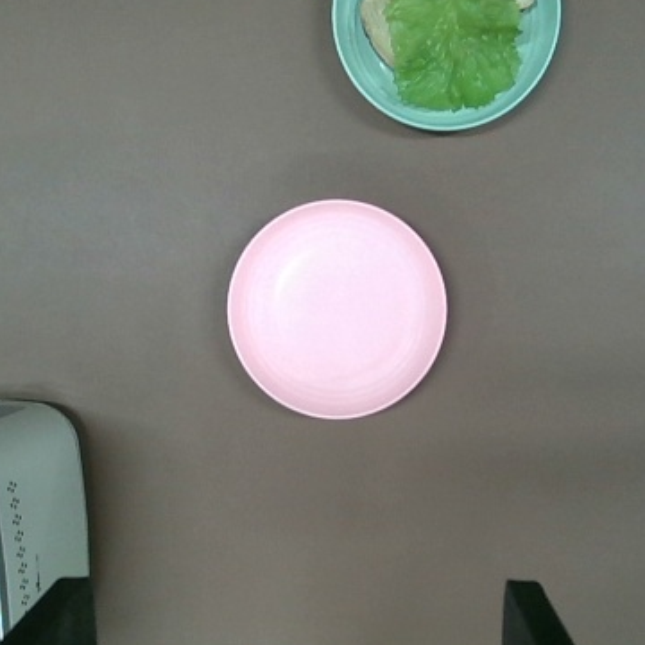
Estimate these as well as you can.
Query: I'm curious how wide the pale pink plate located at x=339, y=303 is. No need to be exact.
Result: 20 cm
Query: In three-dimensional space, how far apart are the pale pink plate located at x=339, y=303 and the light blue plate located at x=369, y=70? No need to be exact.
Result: 21 cm
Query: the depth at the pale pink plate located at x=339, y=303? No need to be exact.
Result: 66 cm
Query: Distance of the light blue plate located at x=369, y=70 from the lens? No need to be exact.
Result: 63 cm
